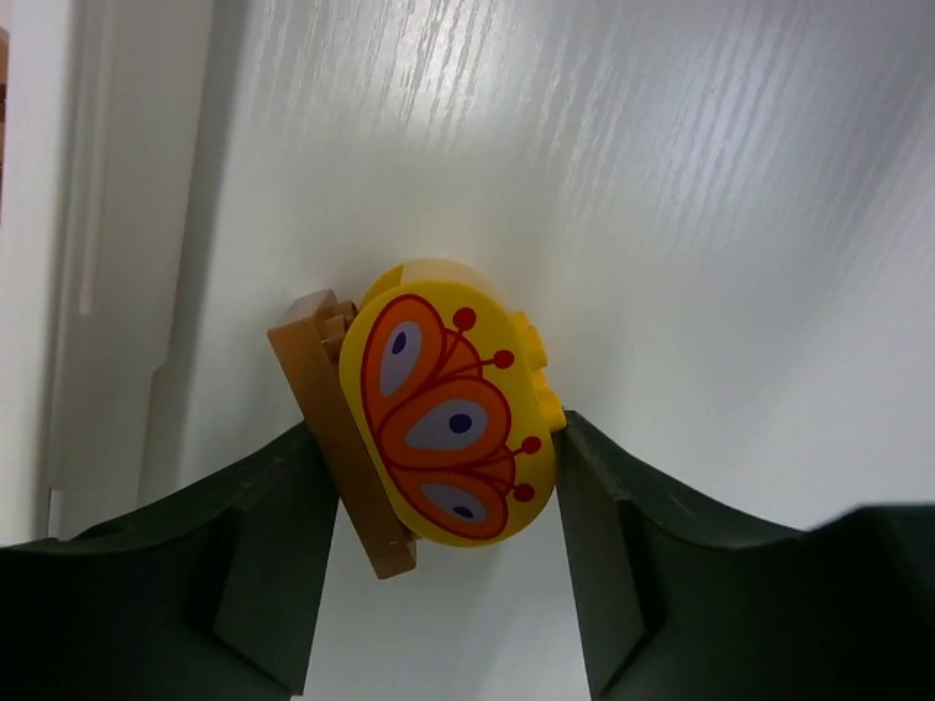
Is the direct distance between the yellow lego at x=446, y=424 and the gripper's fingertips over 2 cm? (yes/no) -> Yes.
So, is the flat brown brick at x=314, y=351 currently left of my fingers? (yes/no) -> Yes.
